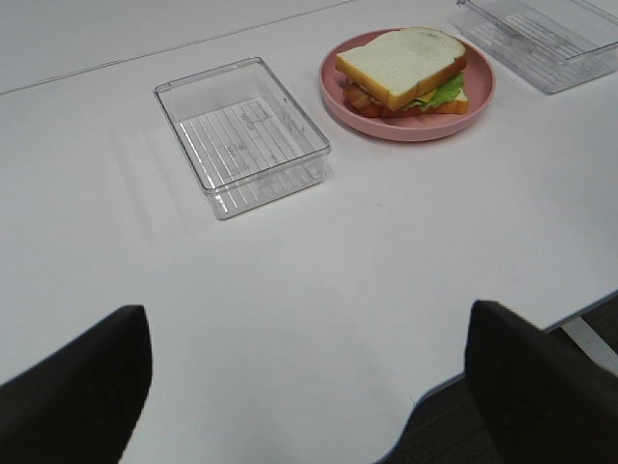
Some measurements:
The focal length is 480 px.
Please provide the camera-relative position of the sandwich as an (x, y, z) triple in millimetres, using the convention x right, y down, z forward. Answer: (110, -151, 524)
